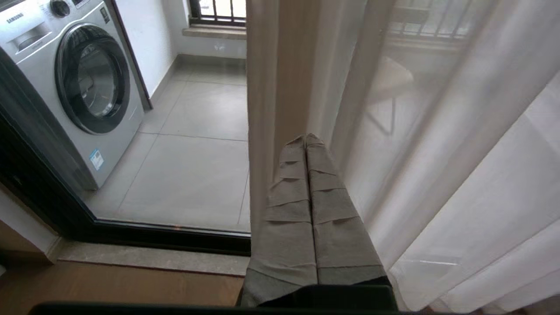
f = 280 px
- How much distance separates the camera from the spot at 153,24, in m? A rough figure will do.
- About 1.46 m
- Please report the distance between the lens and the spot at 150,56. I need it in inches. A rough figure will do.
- About 57 in
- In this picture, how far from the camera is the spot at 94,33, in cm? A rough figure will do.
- About 102 cm
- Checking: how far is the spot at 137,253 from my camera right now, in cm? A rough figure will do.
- About 106 cm
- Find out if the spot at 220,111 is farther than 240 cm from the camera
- No
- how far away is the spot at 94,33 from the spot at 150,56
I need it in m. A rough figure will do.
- About 0.44 m
